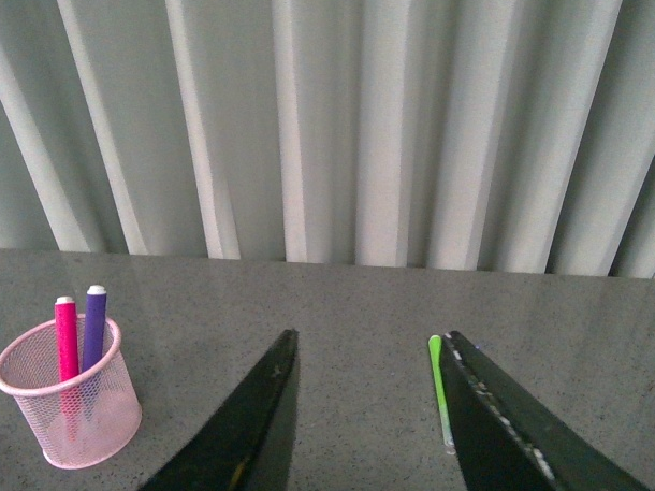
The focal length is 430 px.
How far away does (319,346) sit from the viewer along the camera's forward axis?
483 mm

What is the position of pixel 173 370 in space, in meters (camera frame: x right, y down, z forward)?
(-0.164, 0.133, 0.453)

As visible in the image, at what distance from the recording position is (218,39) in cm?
51.4

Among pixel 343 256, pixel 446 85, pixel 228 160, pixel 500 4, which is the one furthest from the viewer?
pixel 343 256

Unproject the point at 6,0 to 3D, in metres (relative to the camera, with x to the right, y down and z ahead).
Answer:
(-0.382, -0.292, 0.507)

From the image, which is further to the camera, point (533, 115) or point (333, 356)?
point (533, 115)

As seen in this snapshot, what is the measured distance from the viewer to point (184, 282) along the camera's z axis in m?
0.603

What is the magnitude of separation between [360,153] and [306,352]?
0.275 meters

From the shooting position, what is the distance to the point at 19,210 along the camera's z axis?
0.694 meters

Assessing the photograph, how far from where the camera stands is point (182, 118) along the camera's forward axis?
0.613m

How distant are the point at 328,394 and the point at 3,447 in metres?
0.290

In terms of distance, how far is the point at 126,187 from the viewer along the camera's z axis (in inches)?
23.76

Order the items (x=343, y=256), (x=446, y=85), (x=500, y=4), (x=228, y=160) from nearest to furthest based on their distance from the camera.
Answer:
1. (x=500, y=4)
2. (x=446, y=85)
3. (x=228, y=160)
4. (x=343, y=256)

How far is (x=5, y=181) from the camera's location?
0.664 metres

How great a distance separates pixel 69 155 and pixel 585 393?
28.35 inches

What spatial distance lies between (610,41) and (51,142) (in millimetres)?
706

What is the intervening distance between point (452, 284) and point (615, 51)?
33.9 cm

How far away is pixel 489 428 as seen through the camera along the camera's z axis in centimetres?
7.0

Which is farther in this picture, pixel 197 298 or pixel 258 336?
pixel 197 298

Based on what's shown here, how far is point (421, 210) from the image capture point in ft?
2.051

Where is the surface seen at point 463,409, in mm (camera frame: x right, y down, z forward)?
(26, 31, 80)

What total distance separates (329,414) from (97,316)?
22.2 centimetres

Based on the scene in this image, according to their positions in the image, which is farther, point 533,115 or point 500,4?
point 533,115
